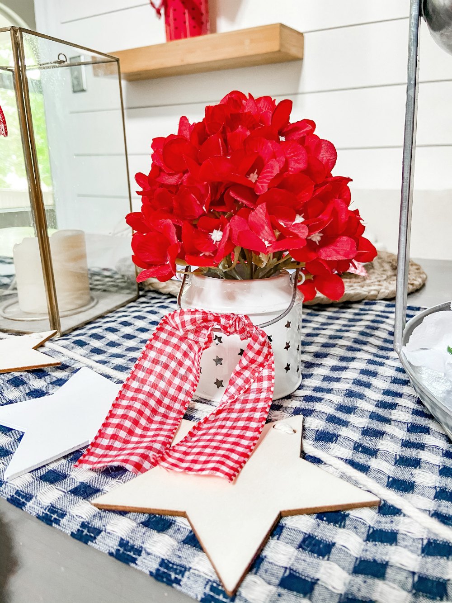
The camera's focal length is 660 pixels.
How wide is the white metal bucket where the fingers would close on it? I need it in inches.
Answer: roughly 3.2 in
width of the gingham ribbon bow? I need it in inches.
Answer: roughly 3.9 in
Tell me how wide the white pillar candle seen at (62,273) is. I need it in inches.
Answer: roughly 3.3 in
Is the red hydrangea bouquet more than 13 in wide, edge to edge?
Answer: no
what is distance of the red hydrangea bouquet to the camera
I need it in inches.
Answer: roughly 16.4 in
In the real world which is larger: the unfinished wood star seen at (242,498) or the round rattan charger?
Answer: the round rattan charger
